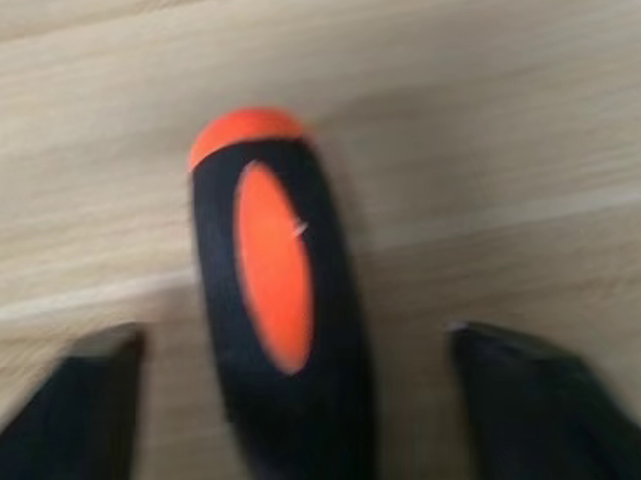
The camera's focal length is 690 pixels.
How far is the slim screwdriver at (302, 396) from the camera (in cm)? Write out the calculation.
Physical size ≈ 2.2 cm
Edge pixels: (227, 412), (371, 382)
Size in the image = sqrt((371 - 227)^2 + (412 - 382)^2) = 147 px
Depth = focal length * physical size / size in the image = 690 * 2.2 / 147 = 10.3 cm
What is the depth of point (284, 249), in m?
0.102
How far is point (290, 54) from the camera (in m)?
0.144
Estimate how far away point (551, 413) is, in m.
0.082
